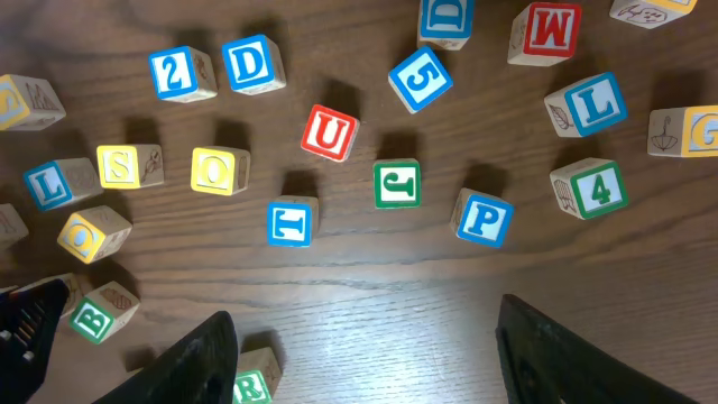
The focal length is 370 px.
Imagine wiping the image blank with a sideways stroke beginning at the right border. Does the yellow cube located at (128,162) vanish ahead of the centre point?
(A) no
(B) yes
(A)
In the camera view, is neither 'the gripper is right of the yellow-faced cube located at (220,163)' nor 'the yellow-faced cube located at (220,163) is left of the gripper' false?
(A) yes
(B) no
(A)
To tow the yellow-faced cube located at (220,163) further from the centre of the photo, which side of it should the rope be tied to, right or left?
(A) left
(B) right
(A)
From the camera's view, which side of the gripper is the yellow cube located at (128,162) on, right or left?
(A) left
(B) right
(A)
